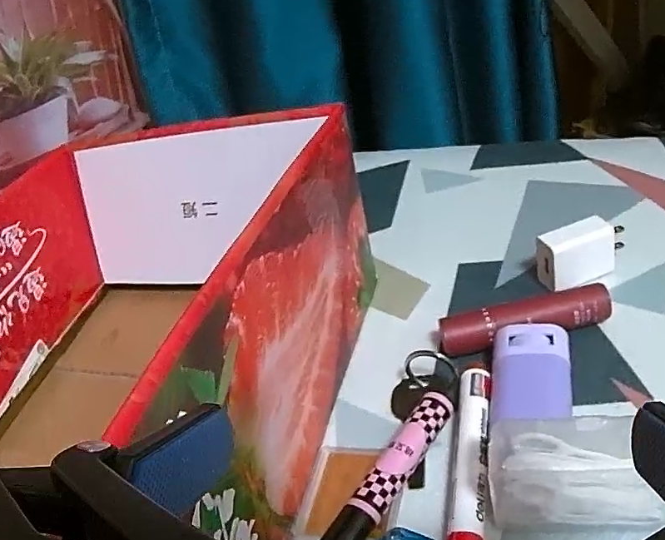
Assess if the pink checkered pen located at [398, 458] is at a larger distance from the camera than the maroon tube located at [524, 312]. True or false?
False.
What's the distance to the lilac case located at [530, 370] from the camera position? Round it.
About 0.31 m.
Estimate the camera's range to pixel [138, 270]. Round it.
About 0.49 m.
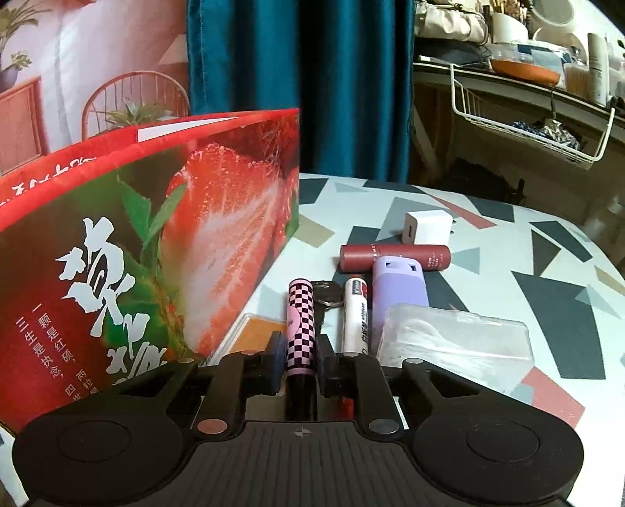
Assess if the orange card located at [254, 332] is at a larger distance from the camera than the white charger cube located at [427, 232]. True or false?
False.
What's the distance to the purple case located at [398, 285] from the camera position? Round it.
About 0.21 m.
Estimate the camera's range to the white tube located at [355, 316]. Round it.
About 0.19 m.
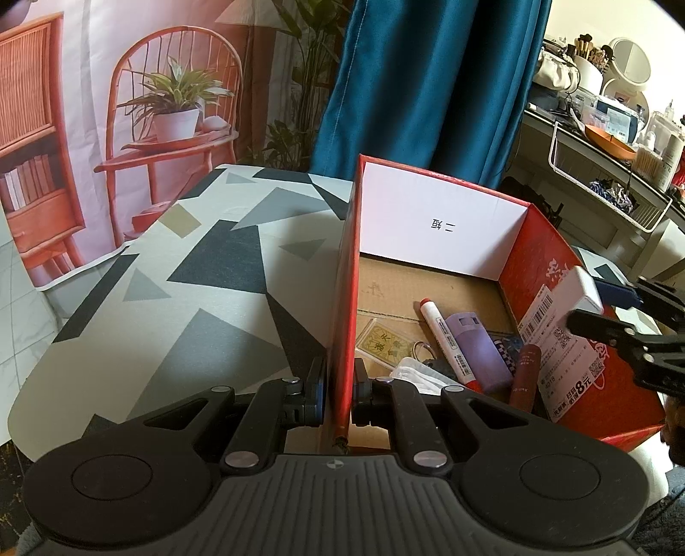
Assess if pixel [104, 395] is at a larger distance from the camera than the dark red tube located at [524, 379]. True or false?
False.
What's the distance to the purple case located at [481, 353] from the camera position? Round it.
About 0.26 m.
Estimate the camera's range to pixel [564, 374]. Round it.
About 0.22 m.
